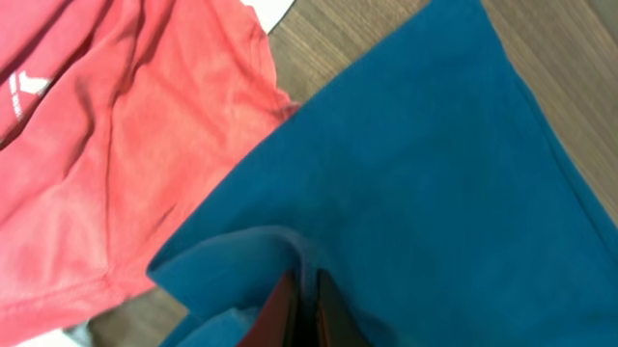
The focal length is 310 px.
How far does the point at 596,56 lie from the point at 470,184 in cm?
21.0

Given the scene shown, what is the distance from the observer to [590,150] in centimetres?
31.1

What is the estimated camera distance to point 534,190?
0.29 meters

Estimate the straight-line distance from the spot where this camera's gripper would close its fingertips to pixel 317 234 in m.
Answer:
0.12

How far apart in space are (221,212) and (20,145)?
10.6 cm

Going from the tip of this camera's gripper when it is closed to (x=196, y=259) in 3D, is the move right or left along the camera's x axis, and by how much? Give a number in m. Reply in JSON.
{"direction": "left", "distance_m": 0.063}

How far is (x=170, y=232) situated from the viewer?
7.45 inches

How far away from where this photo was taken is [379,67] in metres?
0.24

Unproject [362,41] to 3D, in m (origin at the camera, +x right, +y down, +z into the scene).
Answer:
(0.041, -0.102, 0.240)

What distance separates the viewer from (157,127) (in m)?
0.18

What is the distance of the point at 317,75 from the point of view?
22.8cm

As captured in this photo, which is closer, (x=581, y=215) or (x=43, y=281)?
(x=43, y=281)

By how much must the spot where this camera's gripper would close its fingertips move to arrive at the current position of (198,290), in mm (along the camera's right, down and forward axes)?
(-62, 33, 83)

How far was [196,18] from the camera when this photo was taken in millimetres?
182

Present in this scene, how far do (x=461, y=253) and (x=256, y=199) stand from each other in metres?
0.18

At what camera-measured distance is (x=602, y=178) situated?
31.5 centimetres

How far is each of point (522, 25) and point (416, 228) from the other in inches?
8.66

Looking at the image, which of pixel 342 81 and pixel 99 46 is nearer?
pixel 99 46

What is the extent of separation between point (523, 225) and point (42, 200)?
363 mm

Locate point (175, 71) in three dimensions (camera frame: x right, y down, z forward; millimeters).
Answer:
(-79, -61, 185)

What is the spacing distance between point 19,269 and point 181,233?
7.9 cm

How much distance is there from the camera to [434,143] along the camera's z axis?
9.94 inches

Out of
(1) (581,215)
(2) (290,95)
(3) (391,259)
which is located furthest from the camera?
(1) (581,215)

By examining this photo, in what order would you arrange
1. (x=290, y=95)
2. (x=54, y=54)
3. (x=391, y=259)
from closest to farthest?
1. (x=54, y=54)
2. (x=290, y=95)
3. (x=391, y=259)

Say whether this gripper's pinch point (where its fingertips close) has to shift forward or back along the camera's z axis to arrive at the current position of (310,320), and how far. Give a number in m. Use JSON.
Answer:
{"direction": "back", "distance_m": 0.019}

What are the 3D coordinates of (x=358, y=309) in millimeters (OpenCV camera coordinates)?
(38, 102, 234)

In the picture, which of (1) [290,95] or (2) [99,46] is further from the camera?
(1) [290,95]
